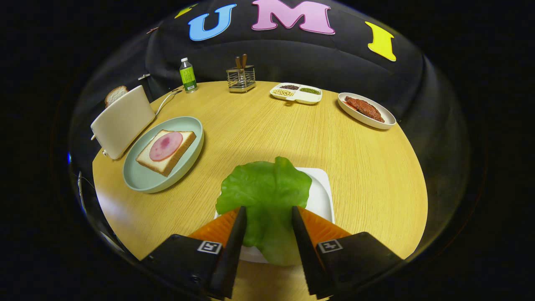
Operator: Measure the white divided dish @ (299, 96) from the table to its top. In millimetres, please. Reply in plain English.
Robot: In this pose, the height of the white divided dish @ (299, 96) is 23 millimeters.
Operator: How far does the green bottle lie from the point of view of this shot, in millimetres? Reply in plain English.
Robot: The picture puts the green bottle at a depth of 387 millimeters.
